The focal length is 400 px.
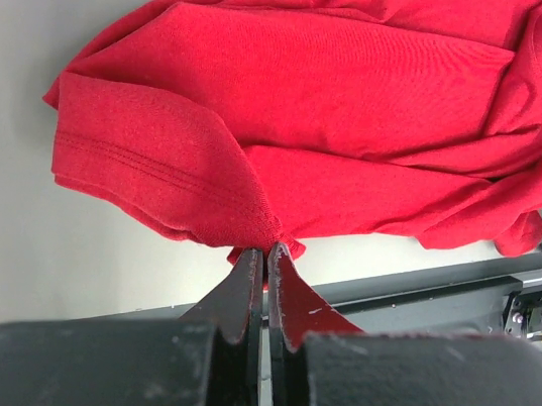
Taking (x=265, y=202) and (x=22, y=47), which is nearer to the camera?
(x=265, y=202)

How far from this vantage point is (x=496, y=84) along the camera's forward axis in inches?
15.23

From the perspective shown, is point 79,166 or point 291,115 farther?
point 291,115

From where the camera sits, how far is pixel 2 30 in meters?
0.240

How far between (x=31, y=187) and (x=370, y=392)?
30.4 centimetres

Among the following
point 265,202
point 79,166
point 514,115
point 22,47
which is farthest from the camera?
point 514,115

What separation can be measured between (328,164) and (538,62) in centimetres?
22.3

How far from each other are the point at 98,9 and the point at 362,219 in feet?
0.908

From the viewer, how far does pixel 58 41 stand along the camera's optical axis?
0.252 meters

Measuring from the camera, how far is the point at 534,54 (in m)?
0.365

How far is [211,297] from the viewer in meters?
0.094

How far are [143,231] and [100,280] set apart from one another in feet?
0.177

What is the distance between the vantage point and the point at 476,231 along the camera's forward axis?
15.83 inches

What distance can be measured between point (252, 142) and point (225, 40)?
8.1 centimetres

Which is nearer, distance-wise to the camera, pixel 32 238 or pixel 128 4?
pixel 128 4

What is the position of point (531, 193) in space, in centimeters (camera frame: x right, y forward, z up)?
(25.7, 39.0, 1.0)

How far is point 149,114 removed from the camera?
196mm

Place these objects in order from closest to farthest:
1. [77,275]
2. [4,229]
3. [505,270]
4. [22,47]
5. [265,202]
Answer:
1. [265,202]
2. [22,47]
3. [4,229]
4. [77,275]
5. [505,270]

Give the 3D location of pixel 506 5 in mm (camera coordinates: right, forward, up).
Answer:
(214, 359, 180)

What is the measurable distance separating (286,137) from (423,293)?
0.884ft

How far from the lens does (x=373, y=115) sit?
353 mm

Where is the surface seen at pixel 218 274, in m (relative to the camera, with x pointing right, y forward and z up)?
(-0.047, 0.355, -0.064)

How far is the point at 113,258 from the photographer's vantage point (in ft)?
1.032
